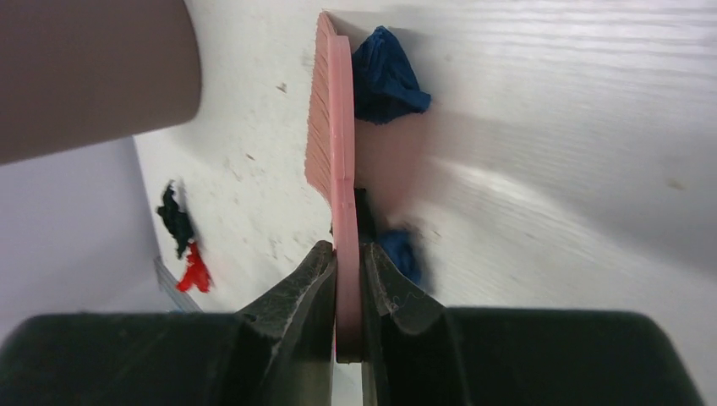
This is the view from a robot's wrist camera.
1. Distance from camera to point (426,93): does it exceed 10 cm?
yes
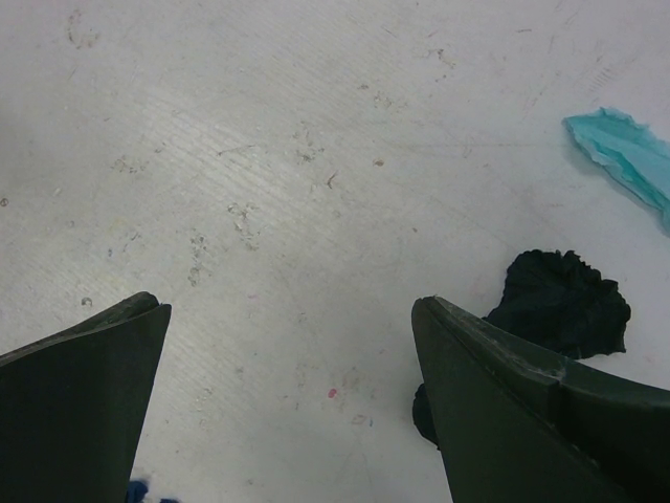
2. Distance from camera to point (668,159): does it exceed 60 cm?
no
